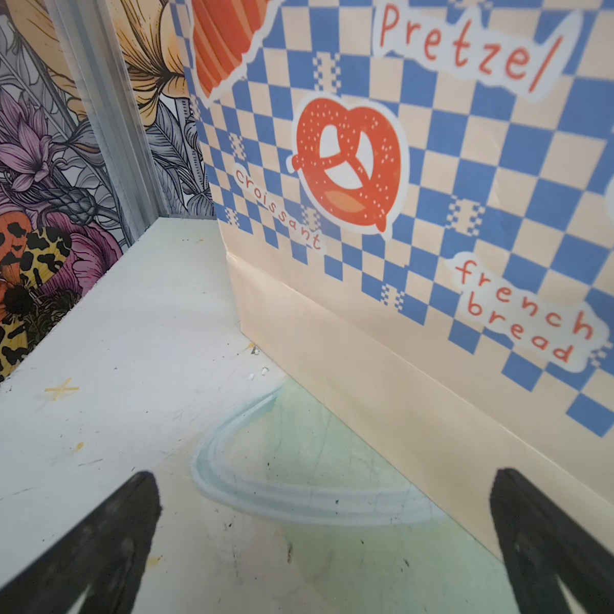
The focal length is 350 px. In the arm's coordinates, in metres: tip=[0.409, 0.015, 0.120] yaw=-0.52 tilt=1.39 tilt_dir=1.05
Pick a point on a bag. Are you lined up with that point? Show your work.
Bag: pixel (522, 195)
Where the gripper would land, going straight down: below the image
Offset right in the image ≈ 0.058 m
Offset up in the image ≈ 0.052 m
Image right, in the arm's axes = (cos(yaw), sin(yaw)) = (cos(-0.52), sin(-0.52)) = (0.868, -0.497)
Image up, in the arm's axes = (-sin(yaw), cos(yaw)) = (0.497, 0.868)
Move = offset right × image right + offset up × image up = 0.058 × (0.868, -0.497) + 0.052 × (0.497, 0.868) = (0.076, 0.016) m
New position = tip + move = (0.409, 0.015) + (0.076, 0.016) = (0.485, 0.031) m
Length of the move = √(0.076² + 0.016²) = 0.078 m
Lined up (within 0.02 m)? 0.078 ≥ 0.02, so no
